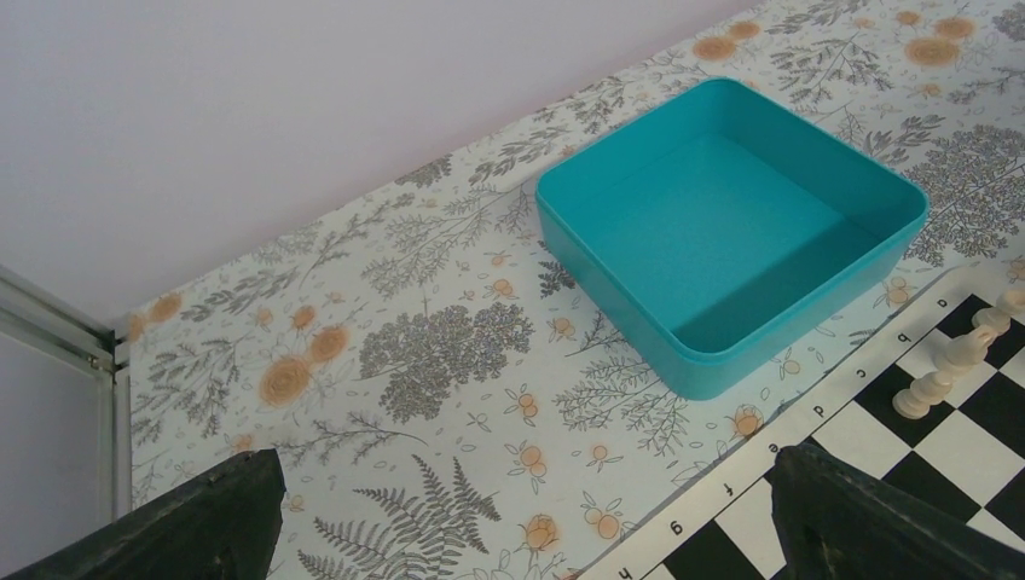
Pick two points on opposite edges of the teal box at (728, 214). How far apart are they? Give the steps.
True span ≈ 19.4 cm
Edges: (599, 306), (835, 139)
Span in pixels = √((835 − 599)² + (306 − 139)²) = 289 px
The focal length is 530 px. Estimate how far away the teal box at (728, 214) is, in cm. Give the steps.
Distance from the camera = focal length × true span ÷ span in pixels = 530 × 19.4 ÷ 289 = 35.6 cm
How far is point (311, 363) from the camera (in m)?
0.397
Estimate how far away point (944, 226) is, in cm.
35.8
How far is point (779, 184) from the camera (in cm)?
40.2
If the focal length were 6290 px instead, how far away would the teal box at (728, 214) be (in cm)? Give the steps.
Distance from the camera = focal length × true span ÷ span in pixels = 6290 × 19.4 ÷ 289 = 422.2 cm
